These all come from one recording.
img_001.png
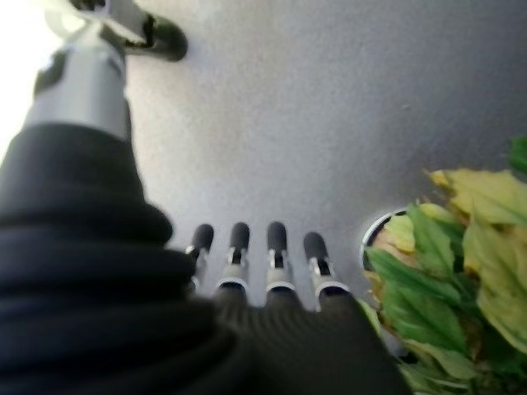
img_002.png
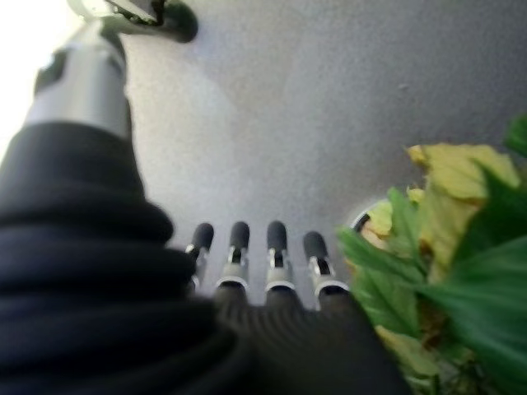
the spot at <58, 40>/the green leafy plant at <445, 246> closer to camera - The green leafy plant at <445, 246>.
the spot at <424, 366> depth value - 31 cm.
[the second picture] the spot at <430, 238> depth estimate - 21 cm.
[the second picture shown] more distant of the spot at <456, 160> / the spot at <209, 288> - The spot at <209, 288>.
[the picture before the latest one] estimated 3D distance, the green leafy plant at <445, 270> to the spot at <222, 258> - 34 cm.
